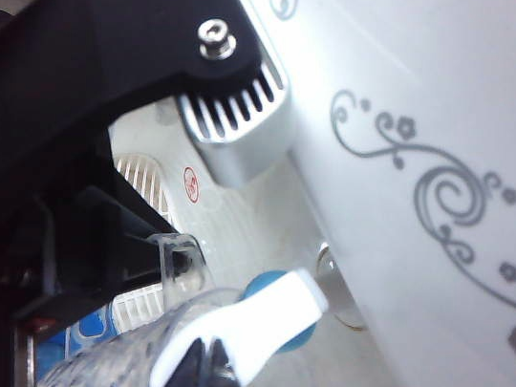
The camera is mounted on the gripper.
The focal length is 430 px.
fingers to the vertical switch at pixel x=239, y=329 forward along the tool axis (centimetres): 0.8
